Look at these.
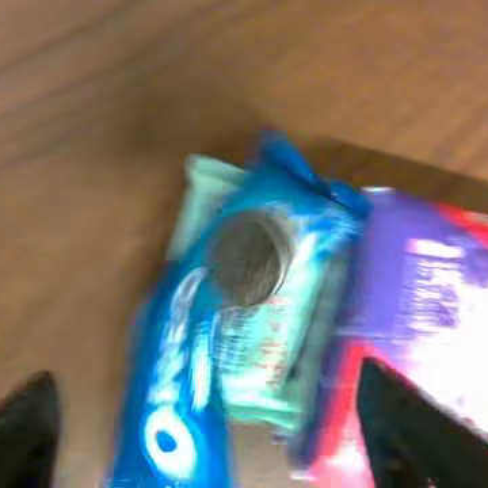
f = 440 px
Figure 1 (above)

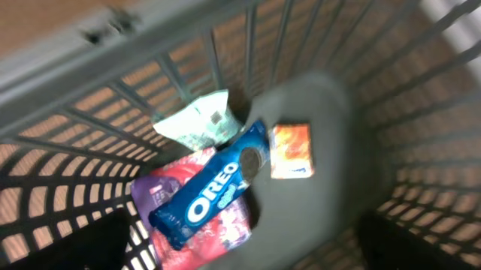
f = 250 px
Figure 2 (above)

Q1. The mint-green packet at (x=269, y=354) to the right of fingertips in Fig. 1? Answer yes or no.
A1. yes

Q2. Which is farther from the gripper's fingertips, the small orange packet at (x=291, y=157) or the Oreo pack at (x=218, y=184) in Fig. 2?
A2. small orange packet

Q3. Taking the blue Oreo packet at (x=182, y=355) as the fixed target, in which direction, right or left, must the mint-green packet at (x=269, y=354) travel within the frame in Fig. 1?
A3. left

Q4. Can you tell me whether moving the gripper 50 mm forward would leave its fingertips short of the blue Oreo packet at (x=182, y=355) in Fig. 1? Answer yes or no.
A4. yes

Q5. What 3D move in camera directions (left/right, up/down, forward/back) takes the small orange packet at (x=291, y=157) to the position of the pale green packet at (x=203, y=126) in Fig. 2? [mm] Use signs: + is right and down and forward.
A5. -112, -41, -74

